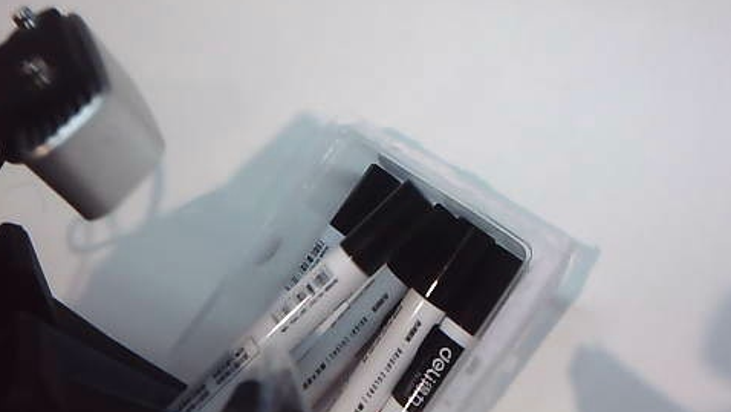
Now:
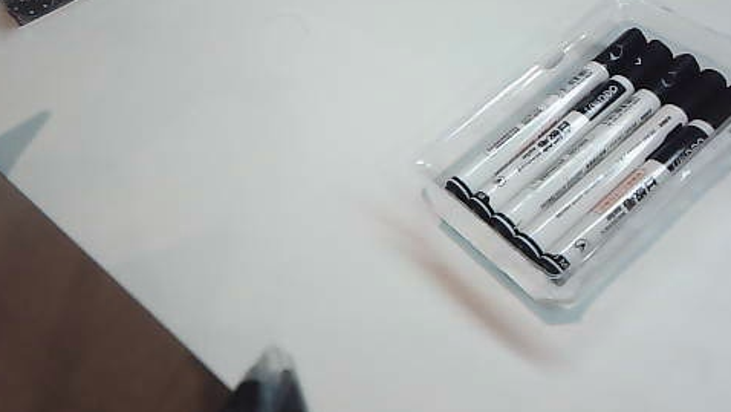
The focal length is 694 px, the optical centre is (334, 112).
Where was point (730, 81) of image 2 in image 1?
[497, 243]
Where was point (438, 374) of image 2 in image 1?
out of view
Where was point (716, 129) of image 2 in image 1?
[474, 335]
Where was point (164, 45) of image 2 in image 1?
out of view
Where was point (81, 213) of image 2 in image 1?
out of view
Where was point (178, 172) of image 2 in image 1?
out of view
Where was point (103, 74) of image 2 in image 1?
out of view
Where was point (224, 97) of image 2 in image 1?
out of view
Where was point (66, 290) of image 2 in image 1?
out of view
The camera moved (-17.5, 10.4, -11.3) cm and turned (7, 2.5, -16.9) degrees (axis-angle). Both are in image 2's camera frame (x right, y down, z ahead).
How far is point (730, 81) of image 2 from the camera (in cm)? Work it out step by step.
Match in image 1: (497, 243)
Lens distortion: small
Without the rotation = (497, 243) rotated by (-7, -2.5, 16.9) degrees = (412, 370)
Disparity in x = 412 - 730 = -318 px
Pixels from centre = 412 - 334 = 78 px
Depth = (focal length · move right - pixels from centre · move ahead) / disparity = (694 · (-17.5) - 78 · (-11.3)) / (-318) = (-12145 - (-881.4)) / (-318) = -11263.6 / (-318) = 35.4 cm
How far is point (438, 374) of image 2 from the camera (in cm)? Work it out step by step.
Match in image 1: out of view, so can't triangulate
Depth by eye ≈ 31.7 cm
